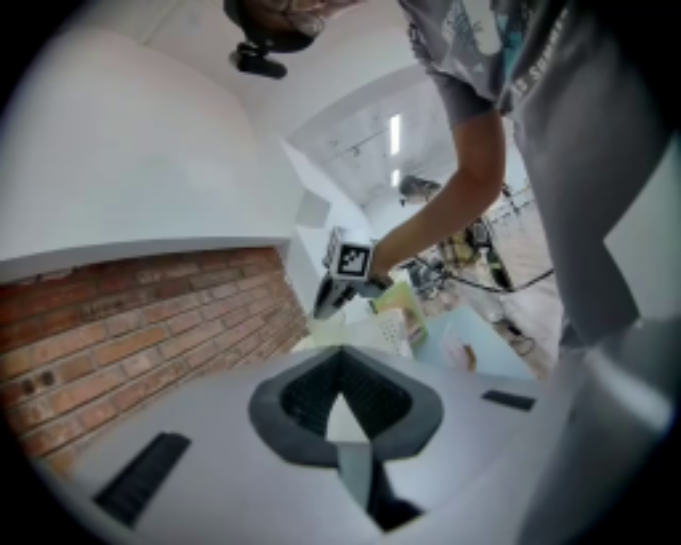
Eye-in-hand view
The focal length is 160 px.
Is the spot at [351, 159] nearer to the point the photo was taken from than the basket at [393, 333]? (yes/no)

No

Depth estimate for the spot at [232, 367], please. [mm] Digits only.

430

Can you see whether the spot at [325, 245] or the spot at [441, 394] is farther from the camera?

spot at [325, 245]

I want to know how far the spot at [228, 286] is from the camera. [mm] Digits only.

554

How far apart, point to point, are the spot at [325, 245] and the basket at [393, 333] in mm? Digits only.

787

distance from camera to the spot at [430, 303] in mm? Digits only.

2257

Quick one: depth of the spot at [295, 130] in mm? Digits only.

857

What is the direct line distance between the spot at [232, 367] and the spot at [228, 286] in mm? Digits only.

300

